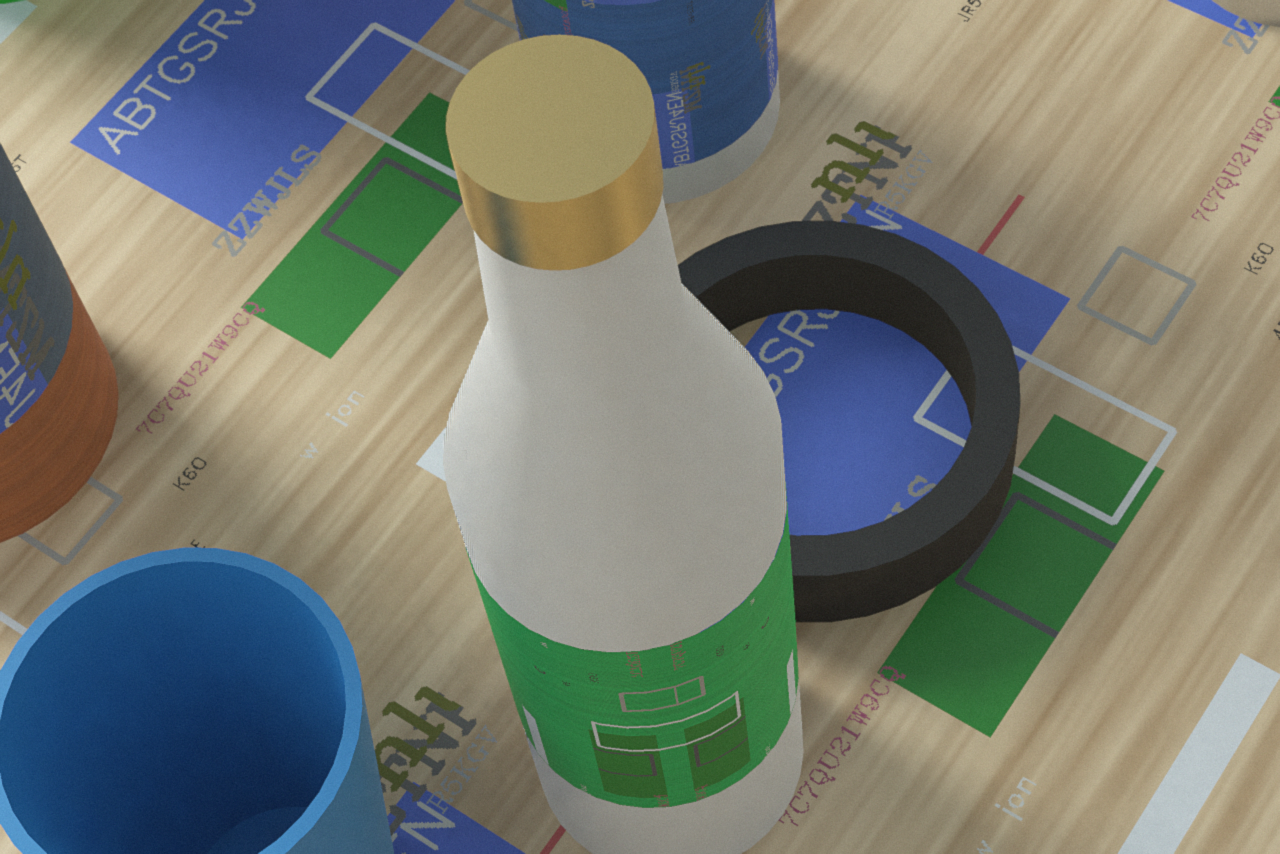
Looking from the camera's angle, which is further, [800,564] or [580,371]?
[800,564]

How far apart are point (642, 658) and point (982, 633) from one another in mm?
142

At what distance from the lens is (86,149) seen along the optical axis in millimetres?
645

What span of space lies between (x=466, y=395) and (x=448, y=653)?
163 millimetres

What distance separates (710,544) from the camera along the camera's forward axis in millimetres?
409

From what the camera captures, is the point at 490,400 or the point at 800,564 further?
the point at 800,564

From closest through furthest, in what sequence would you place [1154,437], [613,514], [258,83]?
[613,514], [1154,437], [258,83]

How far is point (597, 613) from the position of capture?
41.7 cm

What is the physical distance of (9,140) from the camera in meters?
0.649

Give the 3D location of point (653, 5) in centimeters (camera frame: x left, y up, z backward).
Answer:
(-0.3, 9.6, -55.3)

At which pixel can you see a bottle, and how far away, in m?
(617, 473), 0.393 m

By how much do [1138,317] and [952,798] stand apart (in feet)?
0.440

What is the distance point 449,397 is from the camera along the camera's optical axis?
0.596m

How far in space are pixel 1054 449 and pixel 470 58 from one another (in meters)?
0.193

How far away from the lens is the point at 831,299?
595 mm

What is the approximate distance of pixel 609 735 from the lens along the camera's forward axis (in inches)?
18.25

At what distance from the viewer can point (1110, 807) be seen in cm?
52.8

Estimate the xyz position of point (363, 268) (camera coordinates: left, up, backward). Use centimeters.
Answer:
(7.1, 4.1, -61.8)
